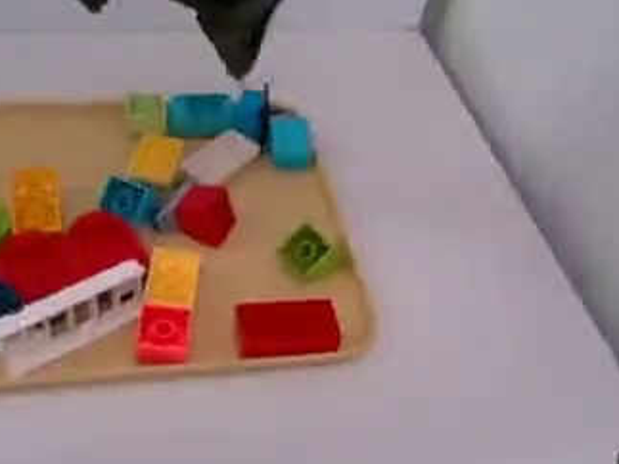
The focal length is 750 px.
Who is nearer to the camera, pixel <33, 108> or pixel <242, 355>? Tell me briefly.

Going with pixel <242, 355>.

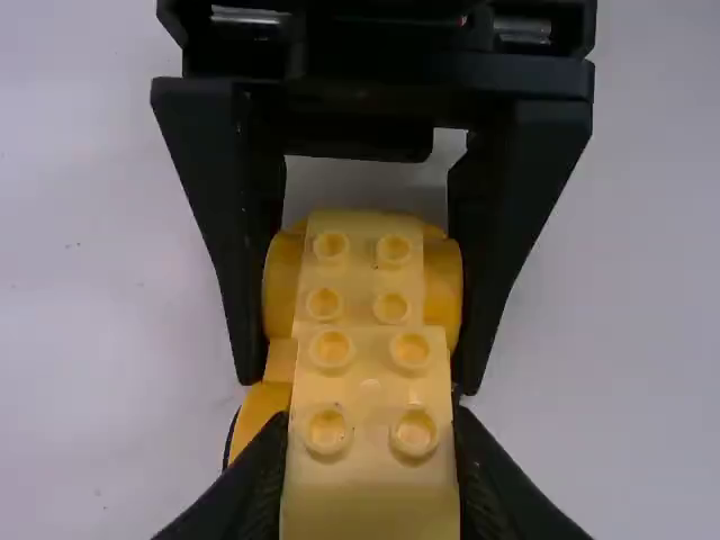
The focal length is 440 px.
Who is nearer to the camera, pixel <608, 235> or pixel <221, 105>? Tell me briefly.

Going with pixel <221, 105>.

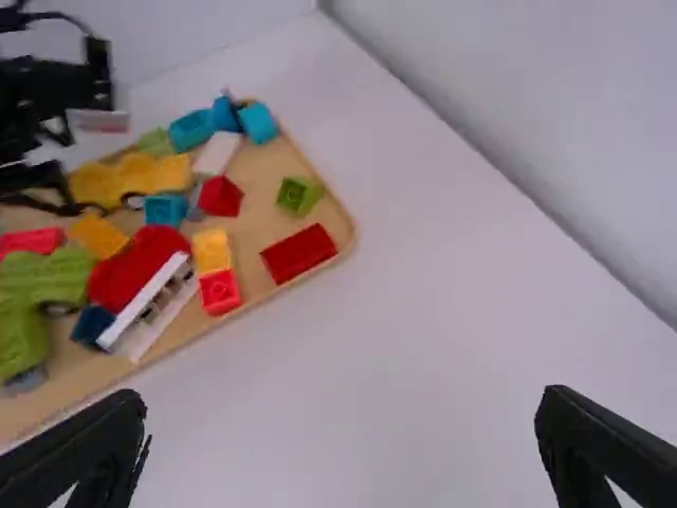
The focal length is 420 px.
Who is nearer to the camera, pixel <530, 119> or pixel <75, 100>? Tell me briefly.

Going with pixel <75, 100>.

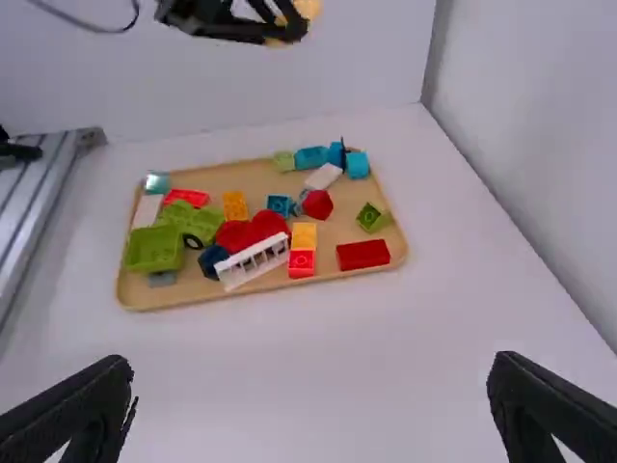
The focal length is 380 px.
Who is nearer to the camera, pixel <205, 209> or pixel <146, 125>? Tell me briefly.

Going with pixel <205, 209>.

